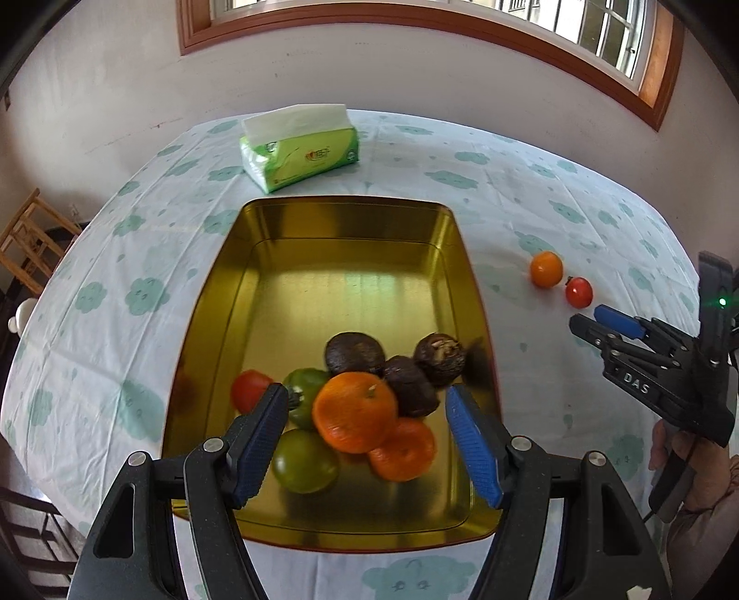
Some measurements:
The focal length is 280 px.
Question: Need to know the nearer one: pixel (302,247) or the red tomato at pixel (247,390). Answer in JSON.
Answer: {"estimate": "red tomato at pixel (247,390)"}

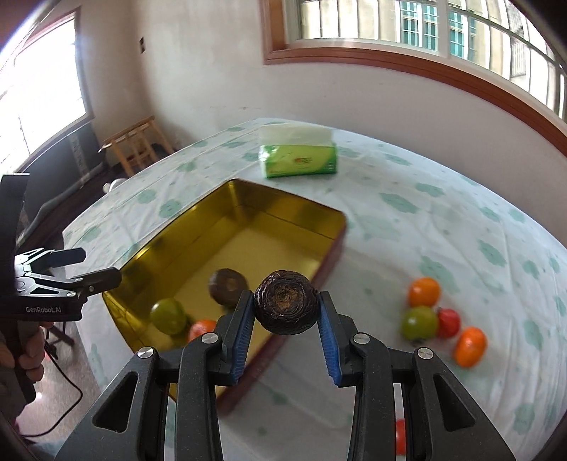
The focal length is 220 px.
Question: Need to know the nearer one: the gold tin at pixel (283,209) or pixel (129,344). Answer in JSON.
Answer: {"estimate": "pixel (129,344)"}

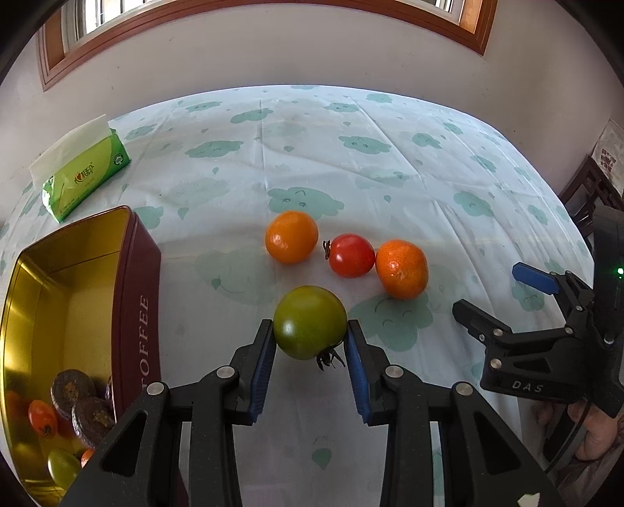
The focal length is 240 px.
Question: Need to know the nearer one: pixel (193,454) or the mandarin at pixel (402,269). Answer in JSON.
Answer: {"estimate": "pixel (193,454)"}

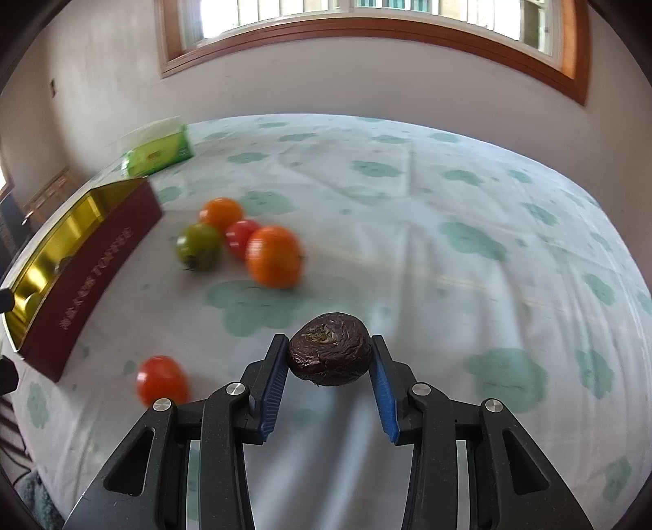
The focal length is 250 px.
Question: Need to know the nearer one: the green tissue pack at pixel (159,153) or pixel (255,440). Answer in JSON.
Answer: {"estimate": "pixel (255,440)"}

